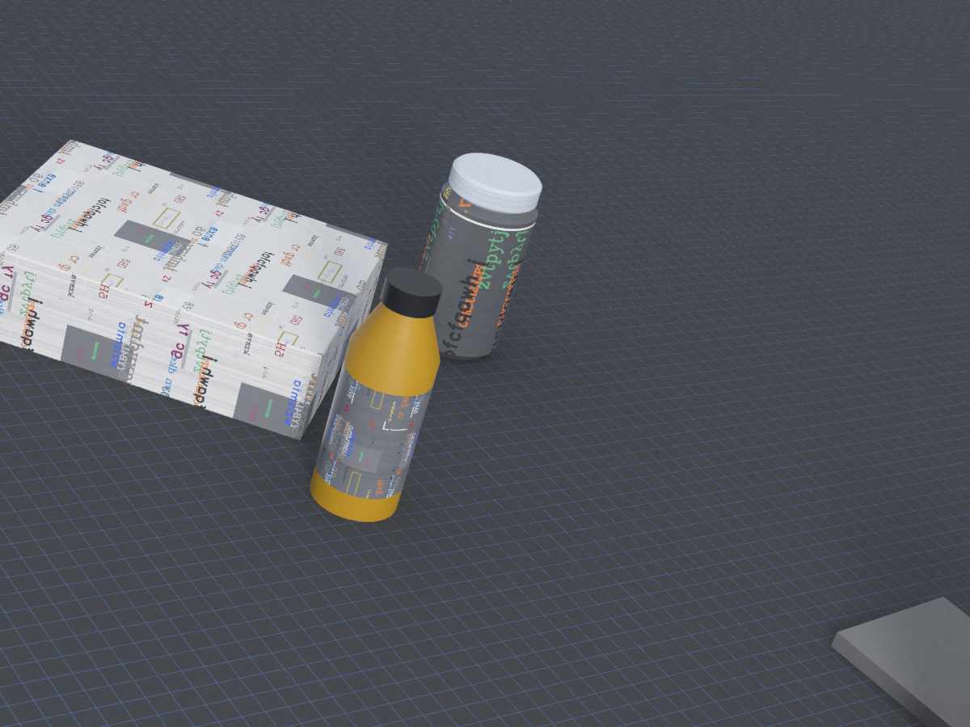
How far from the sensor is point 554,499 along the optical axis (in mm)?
1147

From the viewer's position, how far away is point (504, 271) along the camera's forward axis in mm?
1232

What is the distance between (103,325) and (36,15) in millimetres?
542

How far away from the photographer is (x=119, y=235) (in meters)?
1.161

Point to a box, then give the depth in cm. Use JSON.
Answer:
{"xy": [181, 287], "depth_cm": 112.6}

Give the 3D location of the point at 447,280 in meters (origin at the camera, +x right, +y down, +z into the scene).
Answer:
(-0.023, -0.051, 1.233)

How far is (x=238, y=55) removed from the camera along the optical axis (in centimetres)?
161.7

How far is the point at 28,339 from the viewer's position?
1129mm

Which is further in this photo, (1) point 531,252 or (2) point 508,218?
(1) point 531,252

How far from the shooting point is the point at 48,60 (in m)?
1.502

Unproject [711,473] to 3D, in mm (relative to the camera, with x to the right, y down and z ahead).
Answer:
(139, 68, 1223)

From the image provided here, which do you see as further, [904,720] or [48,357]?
[48,357]

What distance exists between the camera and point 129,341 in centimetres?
111.8

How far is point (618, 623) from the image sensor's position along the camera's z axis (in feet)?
3.460

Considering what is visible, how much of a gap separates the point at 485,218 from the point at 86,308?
25.0cm

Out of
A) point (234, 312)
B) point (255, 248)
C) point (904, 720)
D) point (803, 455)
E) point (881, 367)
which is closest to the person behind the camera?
point (904, 720)

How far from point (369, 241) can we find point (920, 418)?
16.07 inches

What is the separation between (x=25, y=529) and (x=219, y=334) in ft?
0.573
